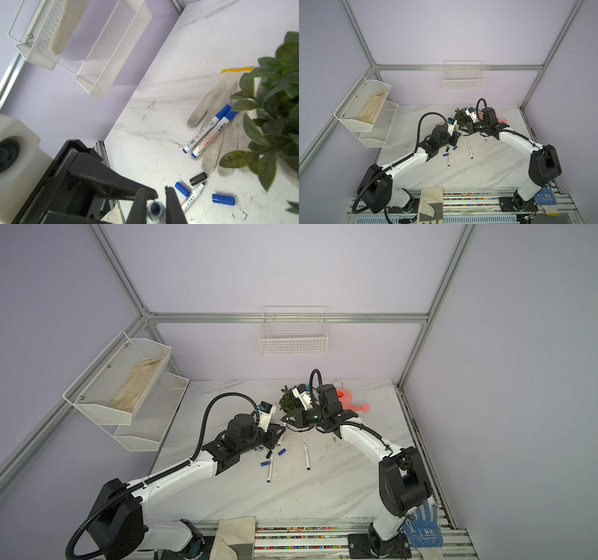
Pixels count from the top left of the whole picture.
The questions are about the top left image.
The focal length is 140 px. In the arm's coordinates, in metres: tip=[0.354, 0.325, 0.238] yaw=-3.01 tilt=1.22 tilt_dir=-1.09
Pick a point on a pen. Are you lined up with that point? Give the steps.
Pen: pixel (156, 212)
Where the gripper would land if lowered straight down: (241, 209)
Offset right in the image ≈ 0.011 m (measured parallel to the ground, though from here the point appears left of the landing spot)
Offset up in the image ≈ -0.010 m
Image right, in the arm's axes = (cos(yaw), sin(yaw)) = (cos(-3.01), sin(-3.01)) = (-0.991, -0.131)
Image up, in the arm's axes = (-sin(yaw), cos(yaw)) = (0.131, -0.991)
Move = offset right × image right + offset up × image up = 0.011 × (-0.991, -0.131) + (-0.010) × (0.131, -0.991) = (-0.012, 0.008) m
Goal = tip + move = (0.354, 0.325) + (-0.012, 0.008) = (0.342, 0.333) m
Length of the move = √((-0.012)² + 0.008²) = 0.014 m
Lined up (within 0.02 m)? 0.014 < 0.02, so yes
